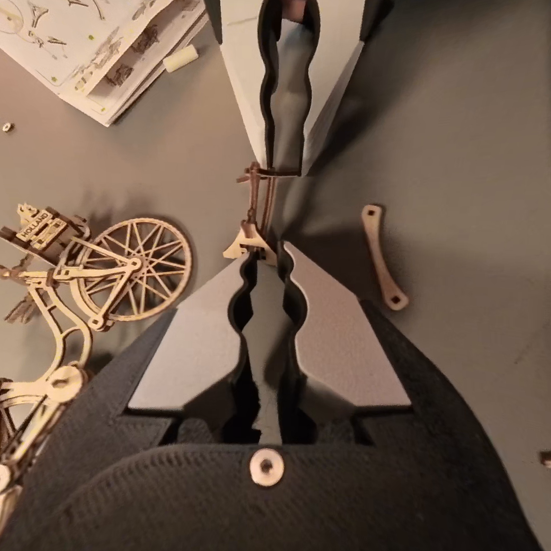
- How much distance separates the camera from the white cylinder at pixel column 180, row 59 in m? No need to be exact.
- About 0.22 meters.
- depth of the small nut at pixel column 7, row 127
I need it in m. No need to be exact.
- About 0.26 meters.
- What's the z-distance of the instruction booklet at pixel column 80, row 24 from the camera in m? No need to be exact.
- About 0.25 meters.
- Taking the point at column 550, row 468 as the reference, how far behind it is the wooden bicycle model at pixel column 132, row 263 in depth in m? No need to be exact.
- About 0.06 meters.
